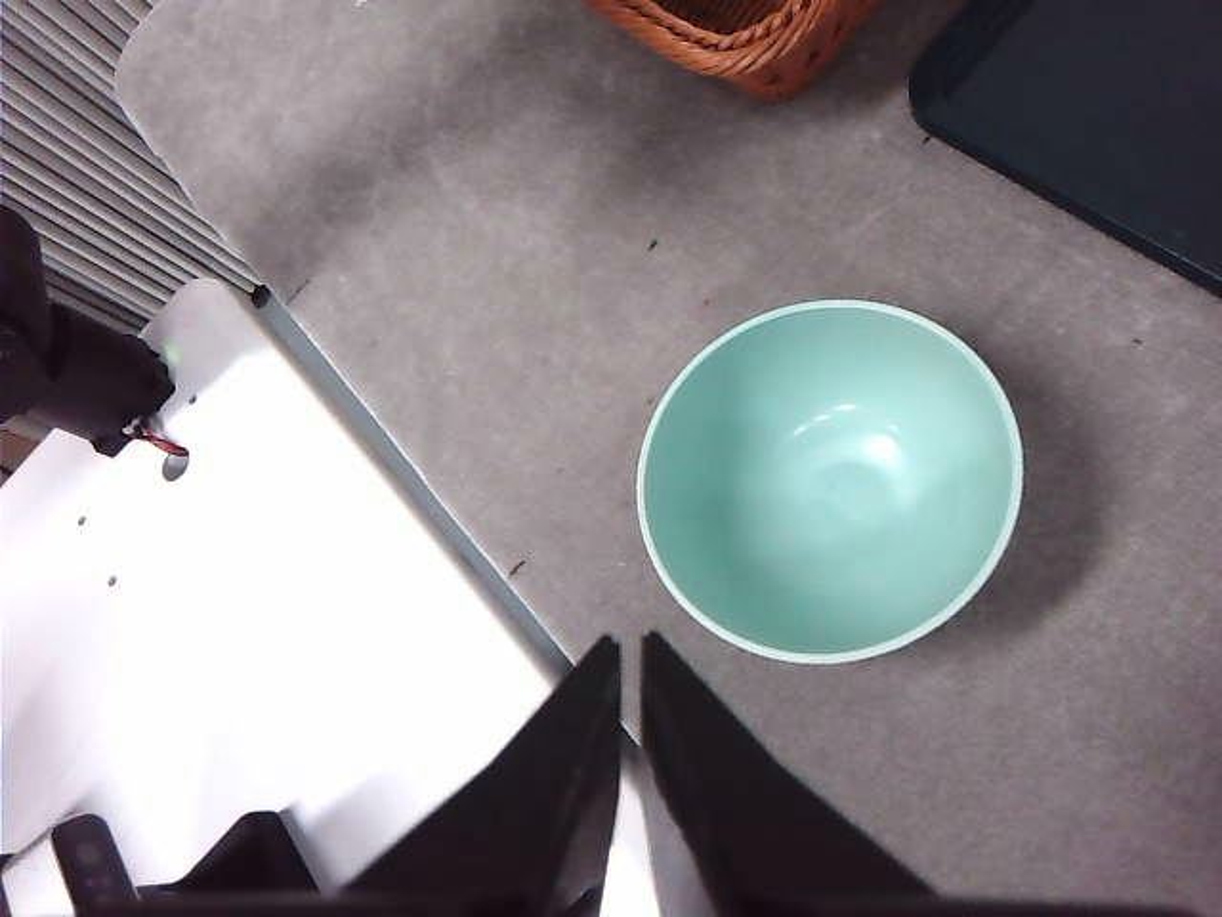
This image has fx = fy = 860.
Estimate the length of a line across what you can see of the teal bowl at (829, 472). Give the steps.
Physical size ≈ 12.3 cm
Opposite edges: (638, 481), (1020, 481)
Size in pixels = 1020 - 638 = 382 px
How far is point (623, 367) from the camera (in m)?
0.380
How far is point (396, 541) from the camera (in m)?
0.400
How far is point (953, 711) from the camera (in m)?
0.287
